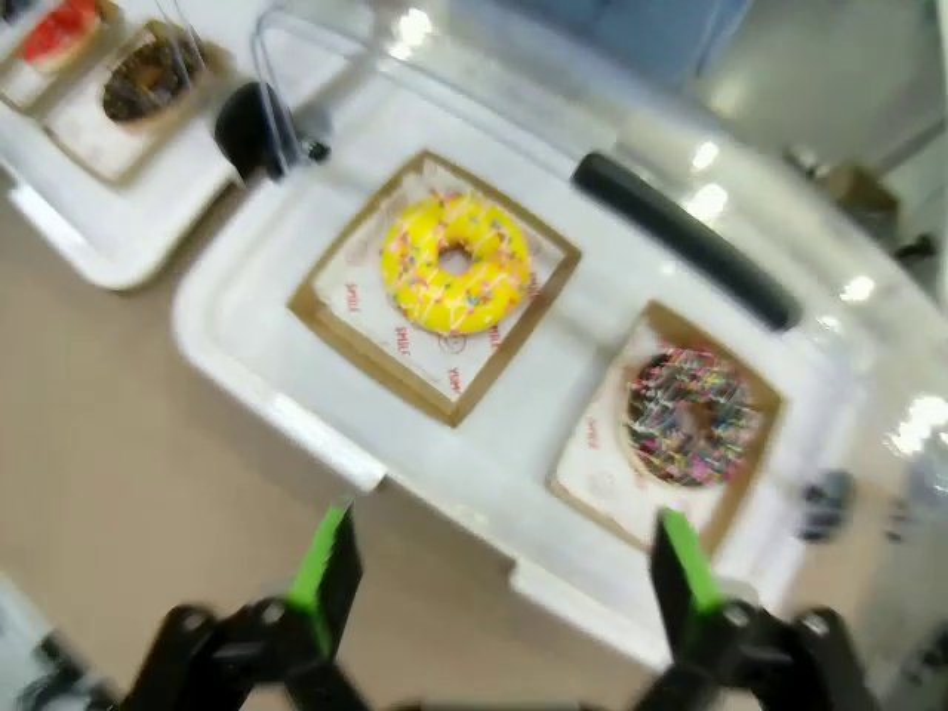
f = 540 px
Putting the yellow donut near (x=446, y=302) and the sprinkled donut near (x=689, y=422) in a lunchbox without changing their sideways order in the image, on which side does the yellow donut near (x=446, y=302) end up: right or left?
Left
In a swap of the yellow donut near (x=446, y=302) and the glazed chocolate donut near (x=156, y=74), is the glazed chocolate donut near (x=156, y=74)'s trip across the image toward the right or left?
Right
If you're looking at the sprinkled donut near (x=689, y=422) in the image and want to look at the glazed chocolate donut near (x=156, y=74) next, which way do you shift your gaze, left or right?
Left
